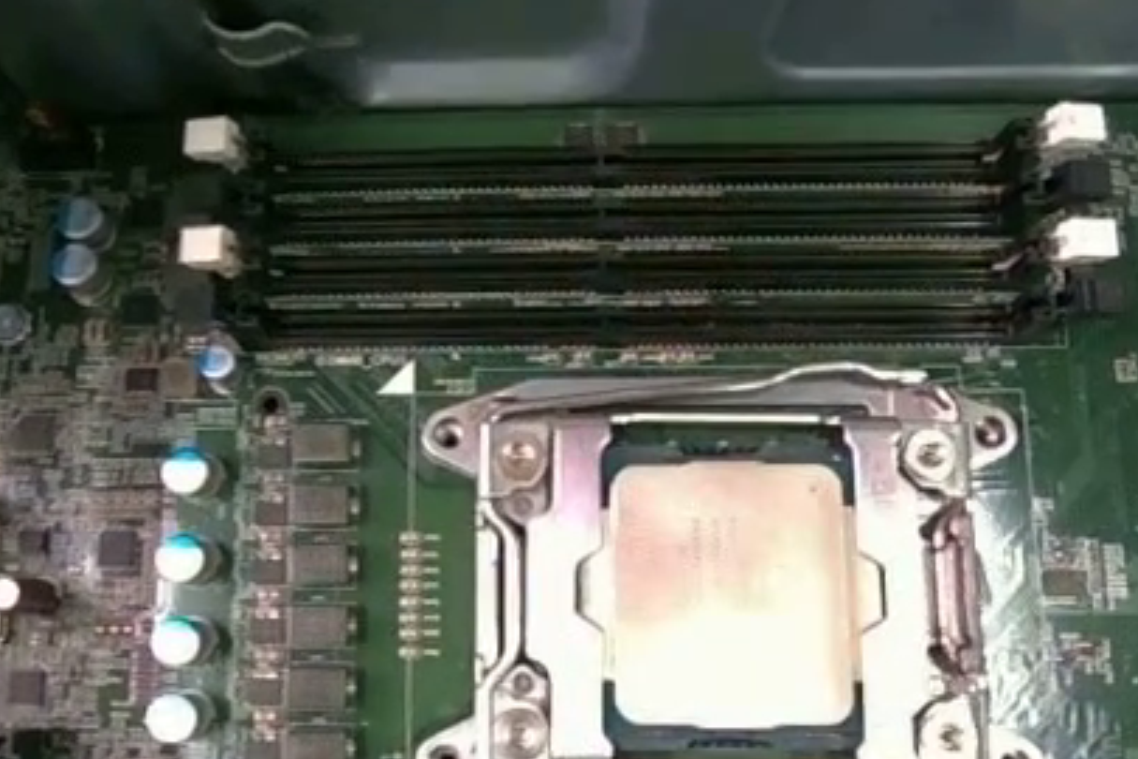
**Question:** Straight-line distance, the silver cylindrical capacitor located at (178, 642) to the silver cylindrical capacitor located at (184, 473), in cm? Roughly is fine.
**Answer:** 3 centimetres.

